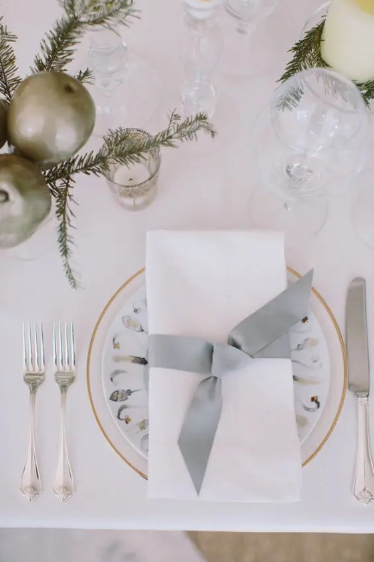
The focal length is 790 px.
Planning a pinch grasp on the white linen napkin: how wide is it?
A. 0.084 m B. 0.146 m
Answer: B.
I'm curious how long the silver fork seen at <33, 385> is.
A. 0.131 m B. 0.089 m C. 0.284 m D. 0.193 m
Answer: D.
length the white linen napkin please
A. 0.285 m B. 0.580 m
Answer: A.
